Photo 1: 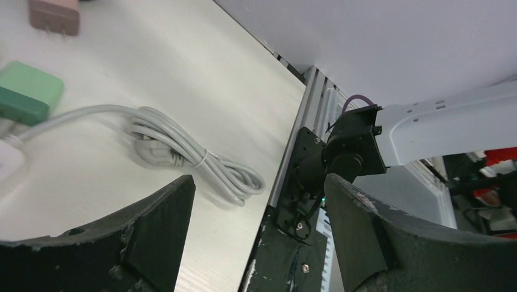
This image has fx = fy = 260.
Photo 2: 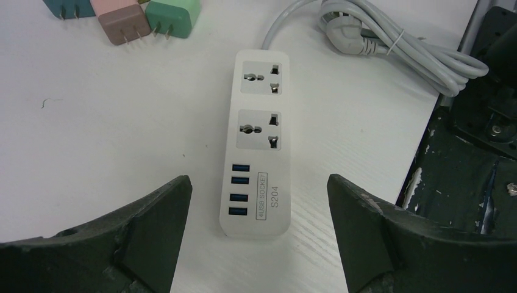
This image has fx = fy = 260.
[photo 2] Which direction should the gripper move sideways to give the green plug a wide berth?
Right
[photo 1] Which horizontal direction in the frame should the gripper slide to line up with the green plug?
Left
